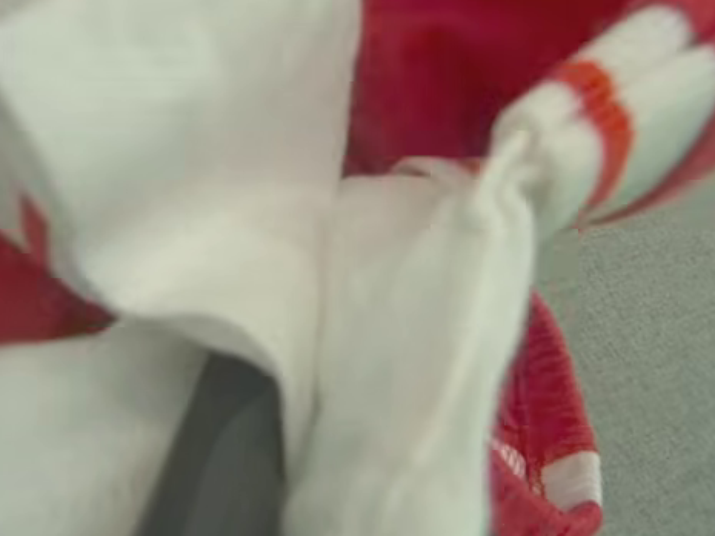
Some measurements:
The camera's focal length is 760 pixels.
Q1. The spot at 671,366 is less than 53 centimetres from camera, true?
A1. yes

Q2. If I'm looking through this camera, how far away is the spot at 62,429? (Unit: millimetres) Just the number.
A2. 78

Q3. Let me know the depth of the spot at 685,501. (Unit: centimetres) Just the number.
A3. 23.2

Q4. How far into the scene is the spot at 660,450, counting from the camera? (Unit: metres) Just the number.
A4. 0.238

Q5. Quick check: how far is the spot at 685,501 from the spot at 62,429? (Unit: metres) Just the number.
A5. 0.204

